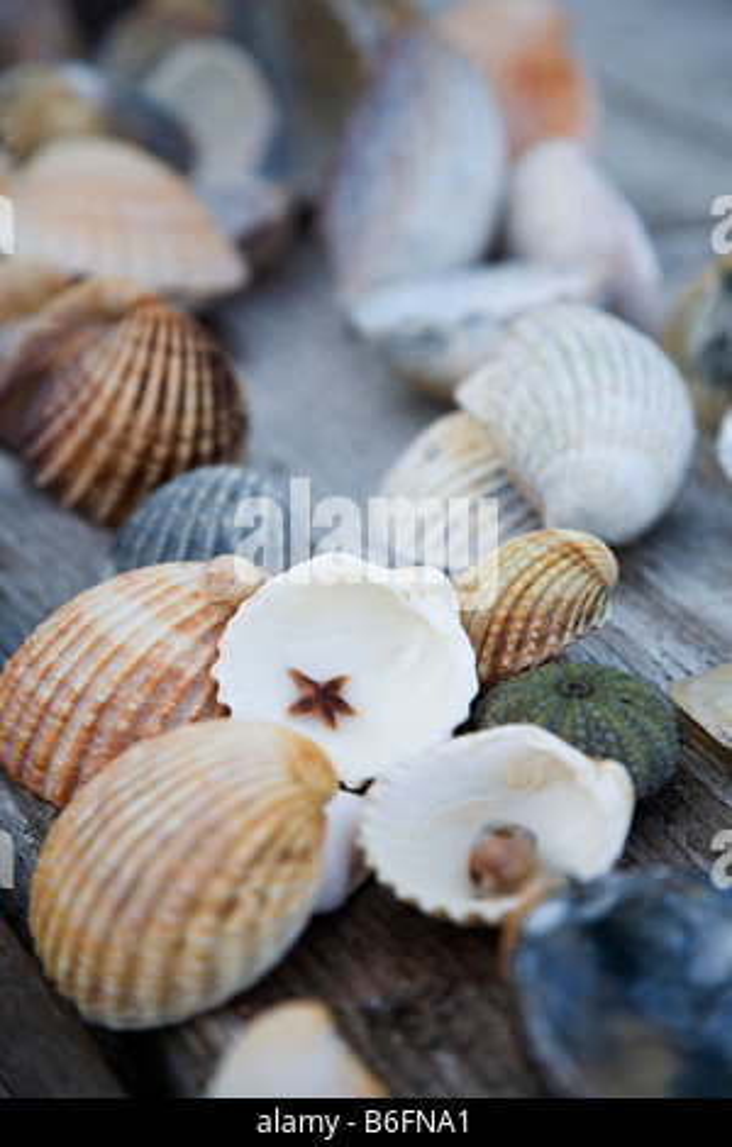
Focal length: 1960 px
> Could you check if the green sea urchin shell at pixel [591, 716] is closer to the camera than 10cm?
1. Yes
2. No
2
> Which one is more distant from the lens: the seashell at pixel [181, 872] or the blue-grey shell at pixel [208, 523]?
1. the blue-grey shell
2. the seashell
1
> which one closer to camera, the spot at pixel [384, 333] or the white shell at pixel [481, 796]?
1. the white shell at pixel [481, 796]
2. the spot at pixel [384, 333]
1
